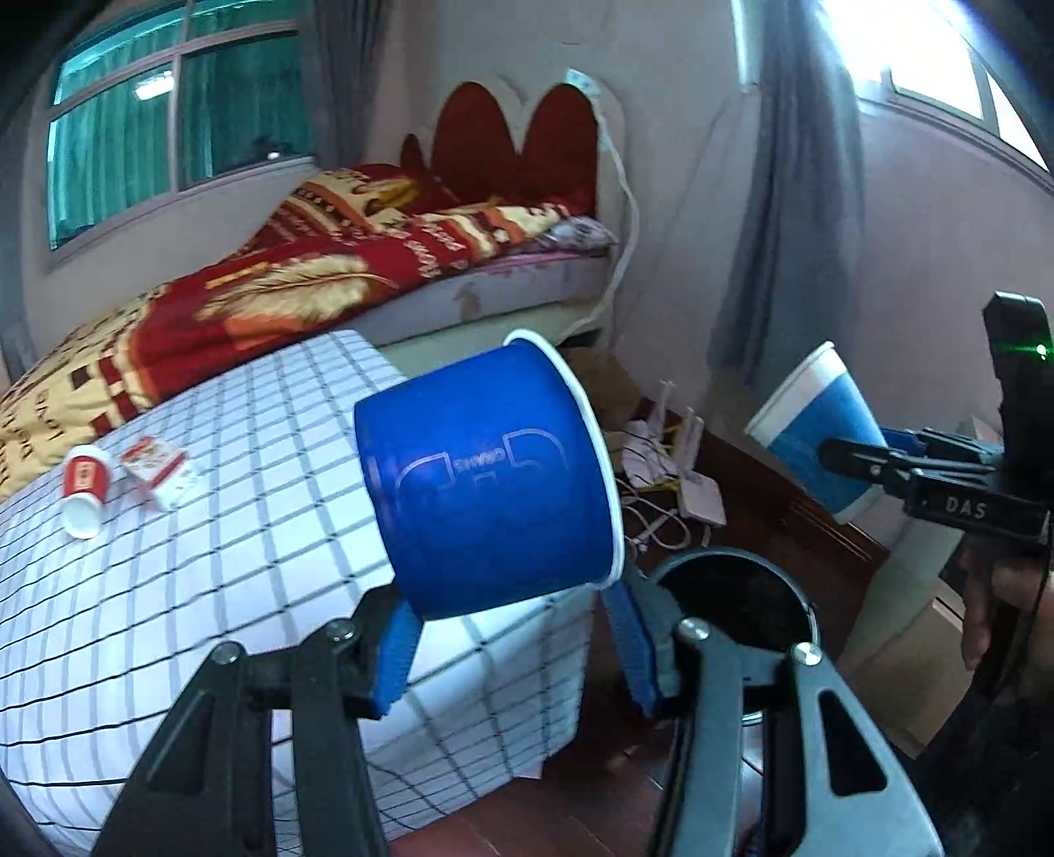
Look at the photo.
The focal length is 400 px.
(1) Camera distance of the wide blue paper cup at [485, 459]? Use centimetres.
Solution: 8.4 cm from the camera.
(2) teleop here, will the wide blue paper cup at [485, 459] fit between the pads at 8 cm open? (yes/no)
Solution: yes
